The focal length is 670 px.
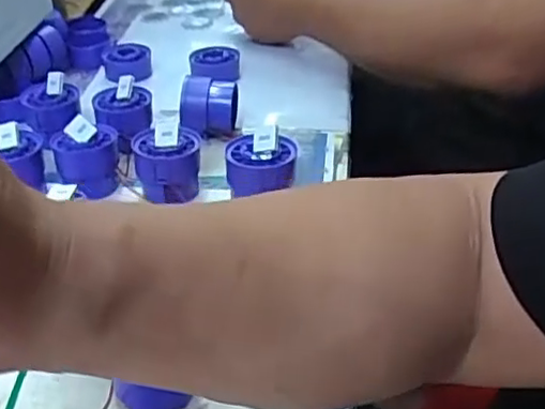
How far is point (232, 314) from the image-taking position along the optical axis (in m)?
0.21

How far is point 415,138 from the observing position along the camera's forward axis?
2.646 ft

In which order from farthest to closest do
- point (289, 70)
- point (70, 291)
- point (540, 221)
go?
1. point (289, 70)
2. point (540, 221)
3. point (70, 291)

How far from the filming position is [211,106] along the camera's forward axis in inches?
24.93

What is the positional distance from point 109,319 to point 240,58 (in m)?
0.62

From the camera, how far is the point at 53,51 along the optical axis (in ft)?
2.48

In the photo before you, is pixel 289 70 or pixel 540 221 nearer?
pixel 540 221

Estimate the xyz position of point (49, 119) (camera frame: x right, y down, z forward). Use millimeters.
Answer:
(-210, -80, 609)

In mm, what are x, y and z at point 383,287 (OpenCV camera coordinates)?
(40, 32, 260)

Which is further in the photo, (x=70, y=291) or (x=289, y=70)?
(x=289, y=70)

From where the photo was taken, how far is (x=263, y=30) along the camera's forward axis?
825 millimetres

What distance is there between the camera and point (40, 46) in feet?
2.43

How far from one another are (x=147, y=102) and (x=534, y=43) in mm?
345

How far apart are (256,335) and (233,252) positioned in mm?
30

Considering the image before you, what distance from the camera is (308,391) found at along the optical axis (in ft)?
0.86

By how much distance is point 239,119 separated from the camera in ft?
2.24

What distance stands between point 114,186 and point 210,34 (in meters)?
0.39

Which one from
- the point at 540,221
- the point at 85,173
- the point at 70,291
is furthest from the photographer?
the point at 85,173

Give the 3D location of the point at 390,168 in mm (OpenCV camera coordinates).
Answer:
(134, -41, 830)

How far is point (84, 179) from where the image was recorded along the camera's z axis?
21.57 inches

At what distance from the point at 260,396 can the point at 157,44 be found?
28.20 inches

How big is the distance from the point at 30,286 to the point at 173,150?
384 millimetres

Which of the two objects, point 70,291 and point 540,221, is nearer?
point 70,291
